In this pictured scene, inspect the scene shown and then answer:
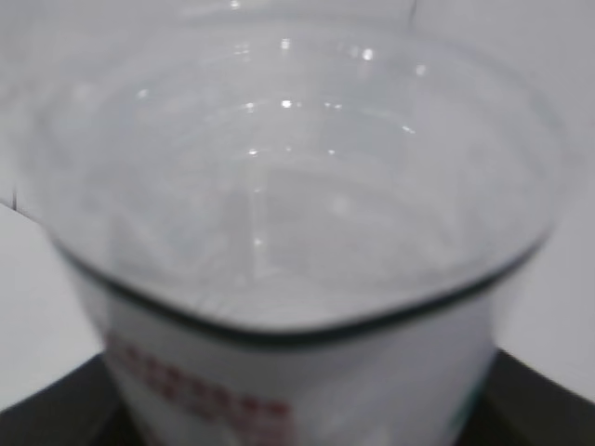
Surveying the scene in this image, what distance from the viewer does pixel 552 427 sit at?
2.41 inches

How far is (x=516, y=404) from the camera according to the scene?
6.8 cm

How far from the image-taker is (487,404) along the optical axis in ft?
0.224

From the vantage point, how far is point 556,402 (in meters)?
0.069

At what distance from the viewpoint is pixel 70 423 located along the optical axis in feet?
0.205

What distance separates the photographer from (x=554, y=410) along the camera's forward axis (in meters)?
0.066
